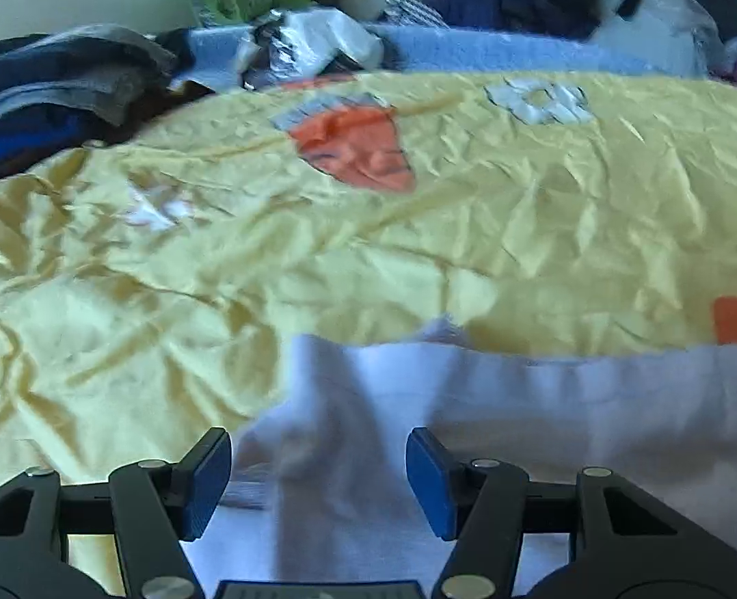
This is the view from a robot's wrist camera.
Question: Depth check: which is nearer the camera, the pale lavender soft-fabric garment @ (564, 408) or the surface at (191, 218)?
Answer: pale lavender soft-fabric garment @ (564, 408)

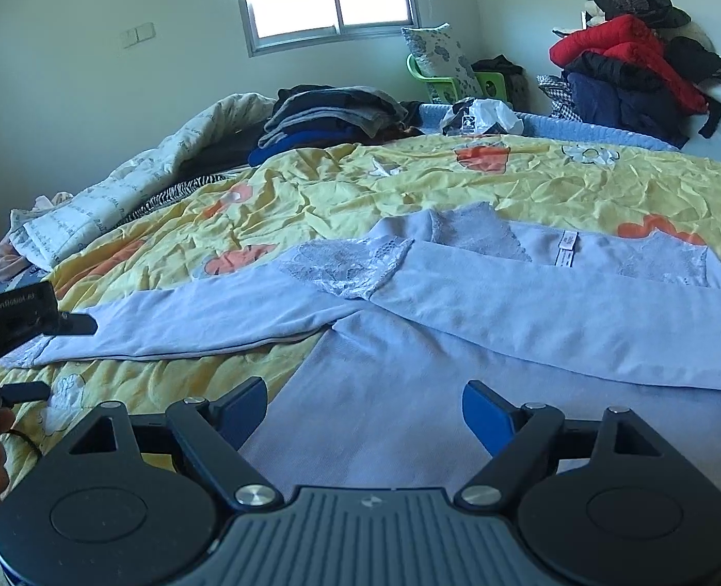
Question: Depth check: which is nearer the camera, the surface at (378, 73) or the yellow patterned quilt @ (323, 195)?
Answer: yellow patterned quilt @ (323, 195)

